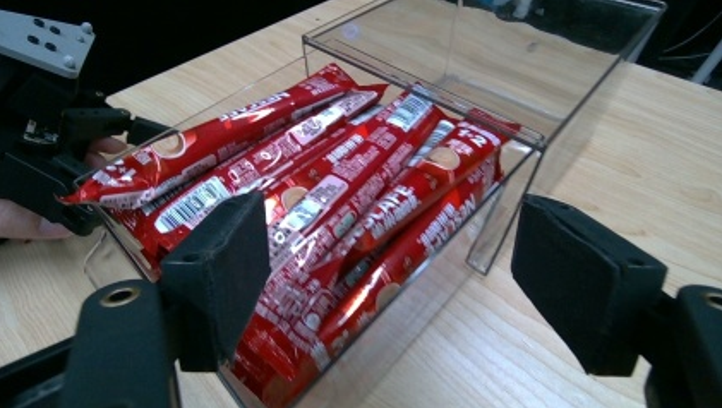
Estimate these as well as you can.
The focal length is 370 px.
Estimate the distance that separates the packets at 340,211 and point 443,268. Answer: 2.0 in
Which lies at a shorter distance from the camera: point 662,237 or the packets at 340,211? Answer: the packets at 340,211
Need depth of point 691,42 from the camera. Answer: 58.9 in
Distance from camera: which is greater, point 54,126 or point 443,268? Answer: point 54,126
distance camera point 609,155 Answer: 12.4 in
What distance is point 362,192 from the camera at? Answer: 6.1 in
